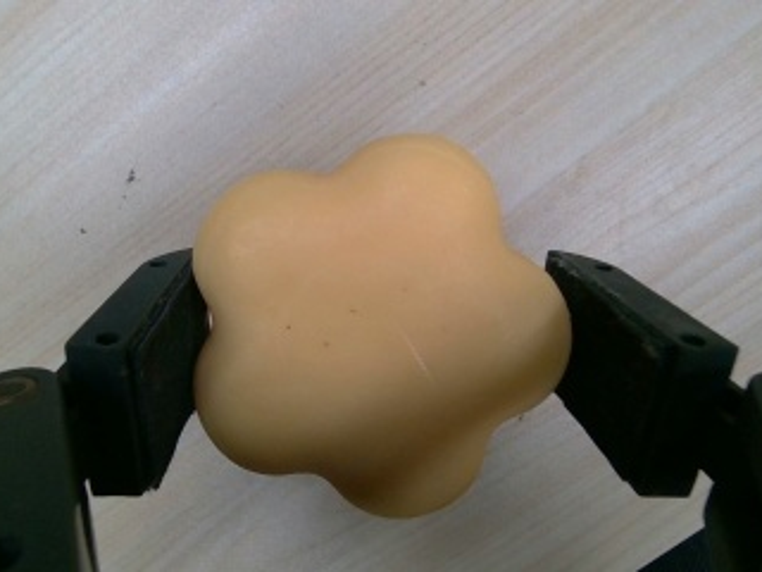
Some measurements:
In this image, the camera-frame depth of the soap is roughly 3 in.
